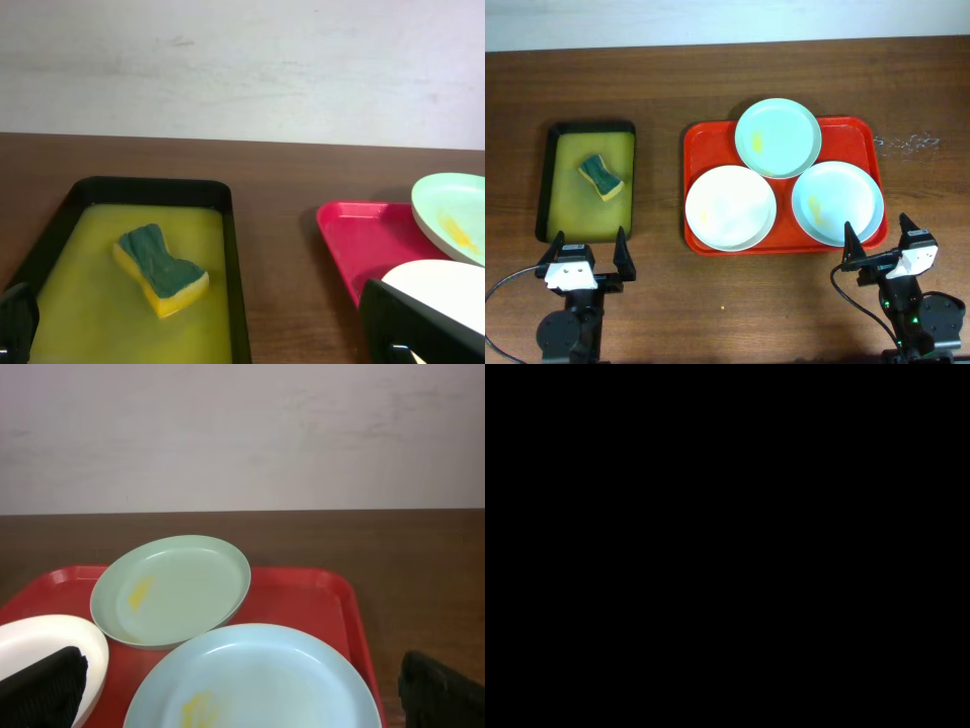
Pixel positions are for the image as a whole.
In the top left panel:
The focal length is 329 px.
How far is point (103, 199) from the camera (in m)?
0.414
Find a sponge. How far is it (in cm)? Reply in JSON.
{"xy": [162, 268], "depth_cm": 29.0}
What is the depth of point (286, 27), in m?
0.518
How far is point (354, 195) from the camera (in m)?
0.470
